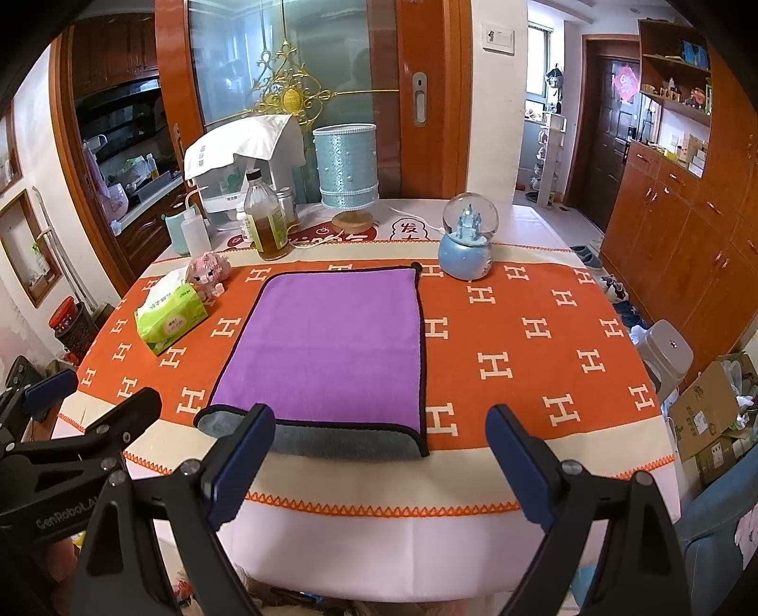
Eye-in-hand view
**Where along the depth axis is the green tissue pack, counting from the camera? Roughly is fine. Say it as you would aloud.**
Four hundred six millimetres.

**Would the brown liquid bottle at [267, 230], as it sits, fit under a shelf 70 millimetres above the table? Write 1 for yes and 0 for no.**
0

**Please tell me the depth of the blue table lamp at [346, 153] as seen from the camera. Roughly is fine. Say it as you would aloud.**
Five hundred five millimetres.

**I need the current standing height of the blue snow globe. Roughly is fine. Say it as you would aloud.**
One hundred thirty-seven millimetres.

